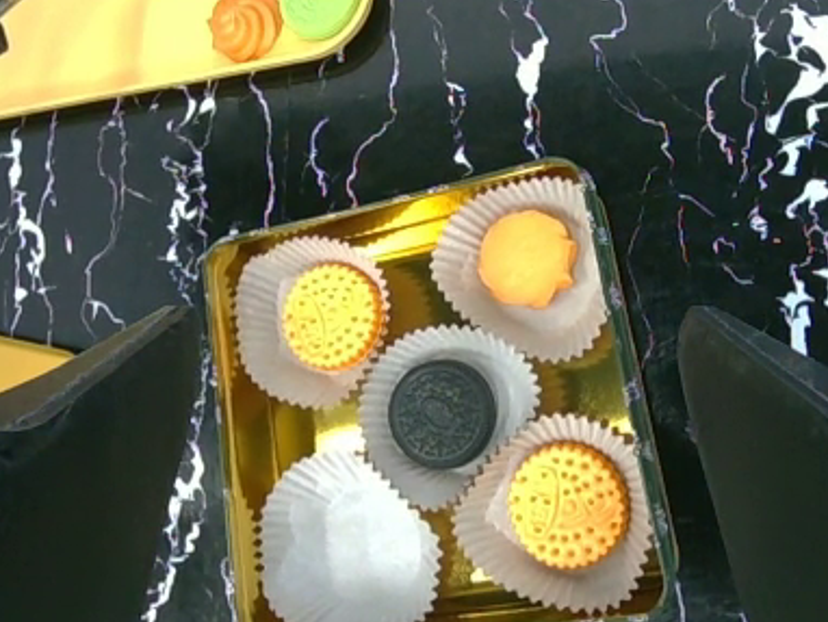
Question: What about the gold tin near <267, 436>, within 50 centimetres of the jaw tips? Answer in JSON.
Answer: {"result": true}

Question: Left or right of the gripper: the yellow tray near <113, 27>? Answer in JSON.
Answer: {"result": "left"}

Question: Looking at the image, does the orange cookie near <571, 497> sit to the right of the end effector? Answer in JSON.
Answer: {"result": true}

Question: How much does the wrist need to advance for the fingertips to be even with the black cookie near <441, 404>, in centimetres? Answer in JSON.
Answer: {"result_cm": 9.1}

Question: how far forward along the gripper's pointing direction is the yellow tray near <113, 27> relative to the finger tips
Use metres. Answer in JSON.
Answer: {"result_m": 0.311}

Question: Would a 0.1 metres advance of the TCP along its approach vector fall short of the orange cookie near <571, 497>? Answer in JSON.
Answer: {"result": false}

